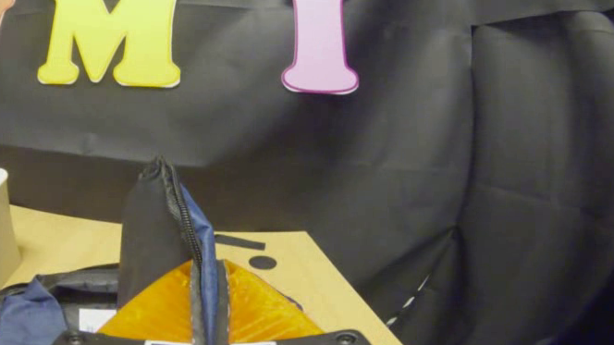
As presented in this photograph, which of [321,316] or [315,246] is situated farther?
[315,246]

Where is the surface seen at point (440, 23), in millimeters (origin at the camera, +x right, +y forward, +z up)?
(365, 613, 385)

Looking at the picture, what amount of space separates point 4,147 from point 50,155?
0.149 meters

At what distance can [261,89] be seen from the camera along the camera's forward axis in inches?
22.46

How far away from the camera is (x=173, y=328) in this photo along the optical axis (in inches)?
3.01

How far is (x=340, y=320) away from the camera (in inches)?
16.93

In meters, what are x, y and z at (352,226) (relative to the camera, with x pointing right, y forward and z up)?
(0.117, 0.724, -0.144)

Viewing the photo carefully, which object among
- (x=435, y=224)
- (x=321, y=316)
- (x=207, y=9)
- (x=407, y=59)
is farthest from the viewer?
(x=435, y=224)

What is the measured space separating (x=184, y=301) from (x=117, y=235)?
0.578m

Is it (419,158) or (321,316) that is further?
(419,158)

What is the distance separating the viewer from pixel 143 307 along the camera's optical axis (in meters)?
0.085

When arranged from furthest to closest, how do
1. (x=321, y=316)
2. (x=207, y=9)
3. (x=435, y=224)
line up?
(x=435, y=224), (x=207, y=9), (x=321, y=316)

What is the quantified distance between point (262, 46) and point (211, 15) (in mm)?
132

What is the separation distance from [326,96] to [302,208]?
28.3cm

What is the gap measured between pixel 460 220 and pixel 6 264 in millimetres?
968

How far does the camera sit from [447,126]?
0.679 m

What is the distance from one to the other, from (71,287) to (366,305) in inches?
17.88

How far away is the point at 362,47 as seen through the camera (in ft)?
1.954

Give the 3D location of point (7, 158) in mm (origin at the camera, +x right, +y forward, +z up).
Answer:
(-680, 446, 26)

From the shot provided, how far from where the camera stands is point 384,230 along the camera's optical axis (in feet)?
2.420

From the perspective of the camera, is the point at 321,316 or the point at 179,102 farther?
the point at 179,102

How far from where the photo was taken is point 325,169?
667mm

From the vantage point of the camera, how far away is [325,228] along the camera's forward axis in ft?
2.351
